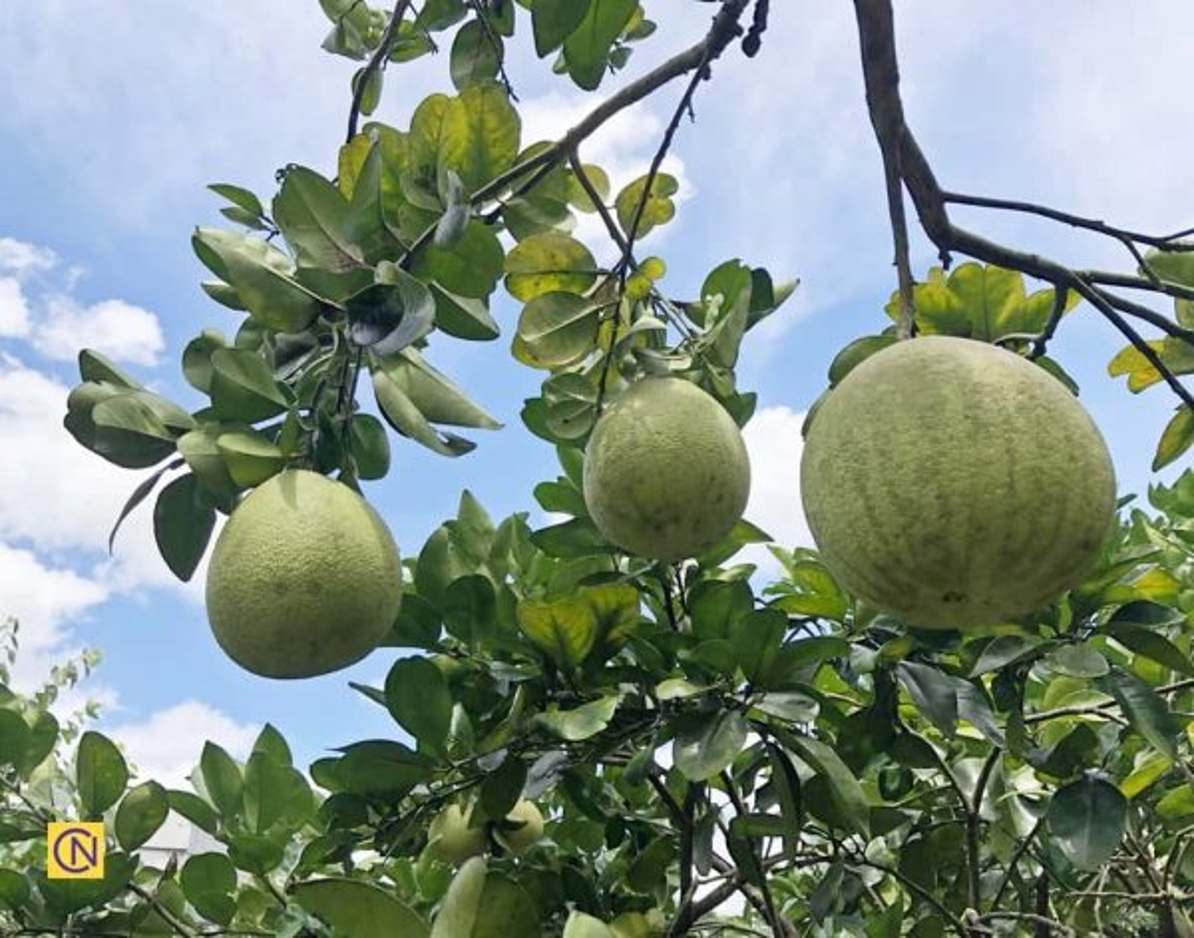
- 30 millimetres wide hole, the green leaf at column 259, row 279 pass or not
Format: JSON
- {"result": false}
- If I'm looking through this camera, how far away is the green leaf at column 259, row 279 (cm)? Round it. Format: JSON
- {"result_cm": 118}
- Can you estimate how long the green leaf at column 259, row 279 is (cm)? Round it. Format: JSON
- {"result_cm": 10}
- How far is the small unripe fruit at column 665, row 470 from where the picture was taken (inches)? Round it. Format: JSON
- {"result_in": 49}
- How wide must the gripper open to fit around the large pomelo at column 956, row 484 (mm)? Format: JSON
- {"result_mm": 173}
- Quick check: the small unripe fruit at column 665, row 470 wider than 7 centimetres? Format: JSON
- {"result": true}
